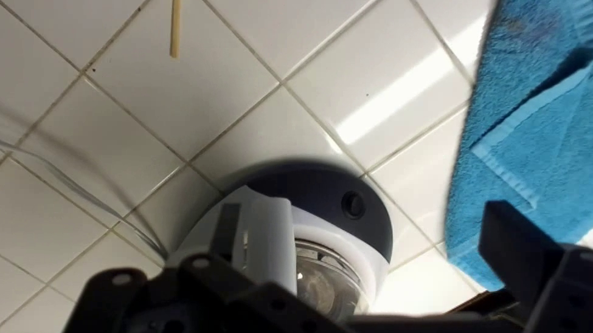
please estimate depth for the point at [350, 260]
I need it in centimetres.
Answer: 37.9
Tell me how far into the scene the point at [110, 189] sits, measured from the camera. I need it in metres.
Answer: 0.406
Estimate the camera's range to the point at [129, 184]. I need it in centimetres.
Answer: 40.3
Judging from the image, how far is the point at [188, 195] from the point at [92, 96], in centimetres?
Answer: 11.9
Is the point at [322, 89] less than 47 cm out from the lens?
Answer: yes
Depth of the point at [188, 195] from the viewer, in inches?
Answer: 16.1
